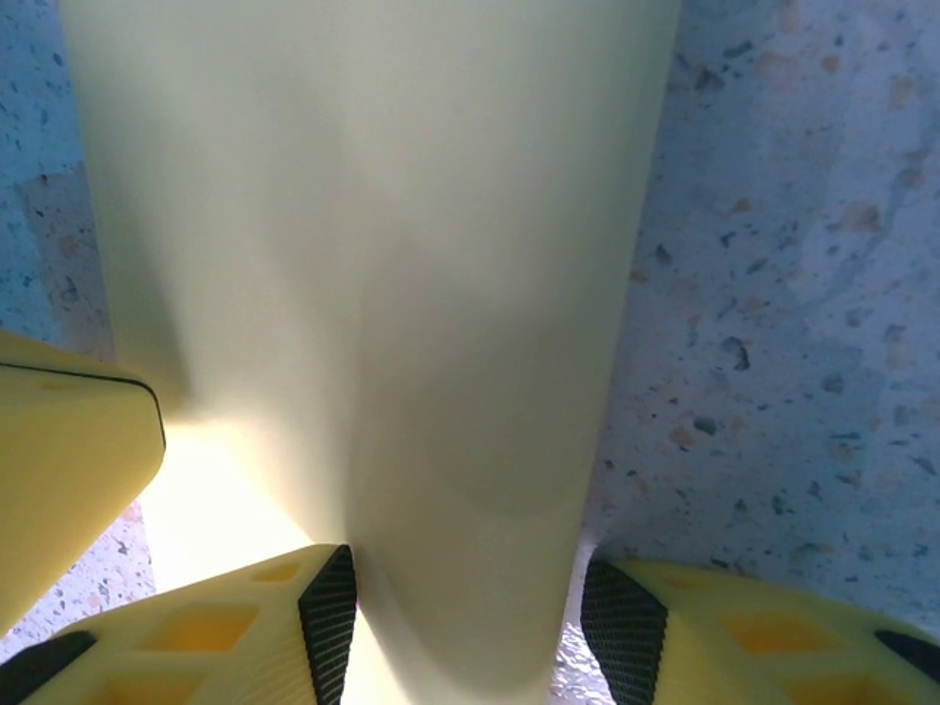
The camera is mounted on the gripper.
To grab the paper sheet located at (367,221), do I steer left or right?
That's left.

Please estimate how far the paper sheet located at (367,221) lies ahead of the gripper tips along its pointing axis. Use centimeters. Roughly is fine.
Close to 1cm.

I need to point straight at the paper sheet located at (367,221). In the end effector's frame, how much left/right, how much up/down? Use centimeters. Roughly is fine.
You'd move 2cm left and 5cm up.

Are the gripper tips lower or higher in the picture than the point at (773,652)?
The gripper tips are higher in the picture.

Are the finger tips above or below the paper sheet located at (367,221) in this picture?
The finger tips appear below the paper sheet located at (367,221) in the picture.

